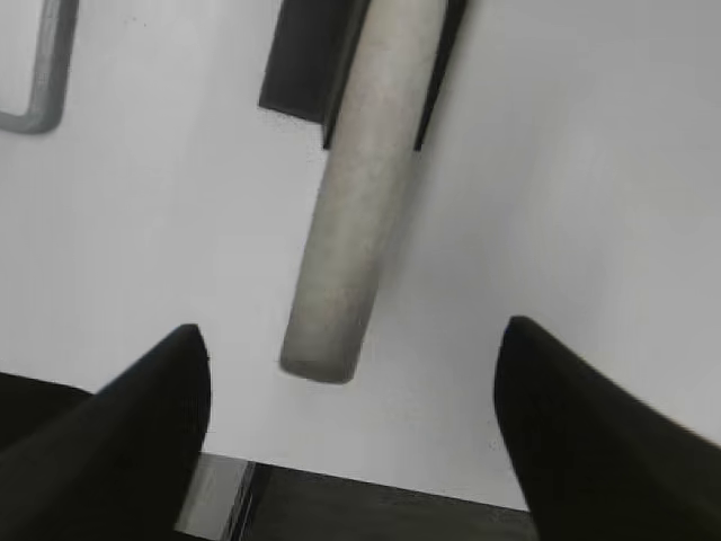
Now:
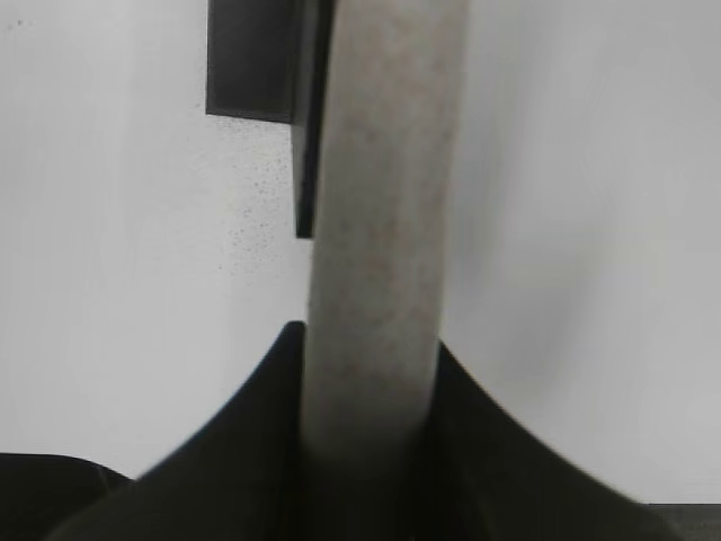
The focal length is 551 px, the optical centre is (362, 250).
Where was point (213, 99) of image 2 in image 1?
[265, 96]
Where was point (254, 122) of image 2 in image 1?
[292, 118]
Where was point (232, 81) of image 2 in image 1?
[282, 84]
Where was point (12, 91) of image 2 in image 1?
[116, 70]
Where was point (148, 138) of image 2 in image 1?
[210, 119]
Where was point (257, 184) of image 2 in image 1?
[287, 168]
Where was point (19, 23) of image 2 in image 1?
[133, 20]
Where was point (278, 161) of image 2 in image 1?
[307, 152]
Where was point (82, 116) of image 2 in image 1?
[164, 96]
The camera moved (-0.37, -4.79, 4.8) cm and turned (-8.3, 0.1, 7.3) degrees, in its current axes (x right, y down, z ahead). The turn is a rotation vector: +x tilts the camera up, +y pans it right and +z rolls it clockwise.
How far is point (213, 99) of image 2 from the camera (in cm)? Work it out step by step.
Match in image 1: (265, 96)
Lens distortion: small
With the camera's turn undone = (265, 96) rotated by (8.3, -0.1, -7.3) degrees = (234, 21)
Disparity in y = 21 − 99 = -78 px
Pixels from centre = 21 − 250 = -229 px
Depth = (focal length × move down − pixels from centre × move ahead) / disparity = (551 × (-4.79) − (-229) × 4.8) / (-78) = (-2639.29 − (-1099.2)) / (-78) = -1540.09 / (-78) = 19.7 cm
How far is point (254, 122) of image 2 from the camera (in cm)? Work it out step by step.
Match in image 1: (292, 118)
Lens distortion: small
With the camera's turn undone = (292, 118) rotated by (8.3, -0.1, -7.3) degrees = (266, 41)
Disparity in y = 41 − 122 = -81 px
Pixels from centre = 41 − 250 = -209 px
Depth = (focal length × move down − pixels from centre × move ahead) / disparity = (551 × (-4.79) − (-209) × 4.8) / (-81) = (-2639.29 − (-1003.2)) / (-81) = -1636.09 / (-81) = 20.2 cm
